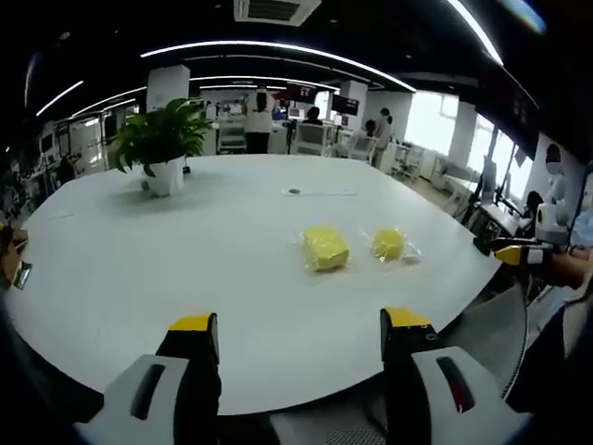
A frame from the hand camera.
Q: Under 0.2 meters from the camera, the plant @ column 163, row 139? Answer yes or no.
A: no
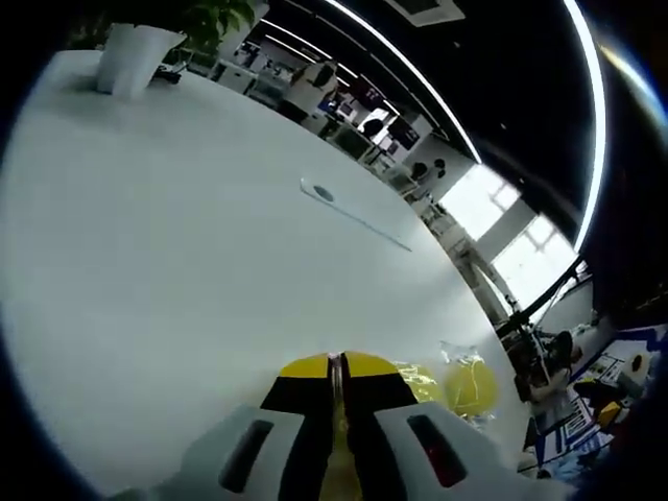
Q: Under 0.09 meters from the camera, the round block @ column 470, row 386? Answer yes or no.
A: no
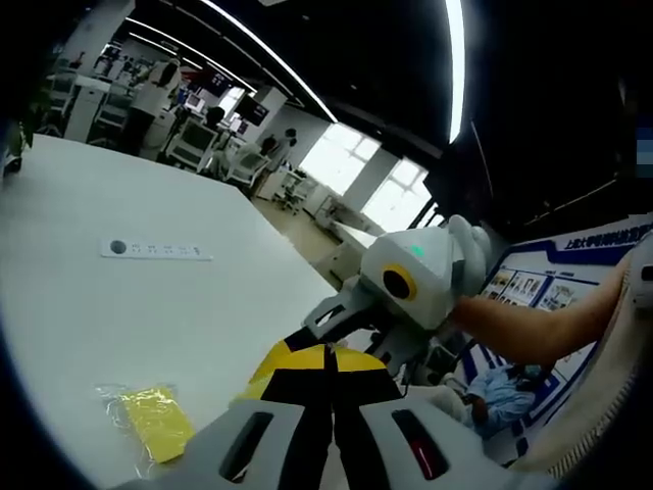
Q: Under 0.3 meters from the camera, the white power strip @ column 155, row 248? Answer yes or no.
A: no
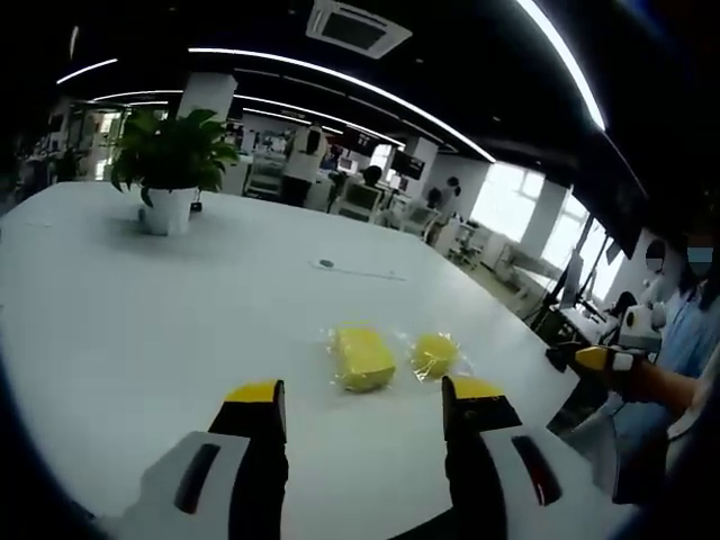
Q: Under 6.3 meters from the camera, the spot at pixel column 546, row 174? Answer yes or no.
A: yes
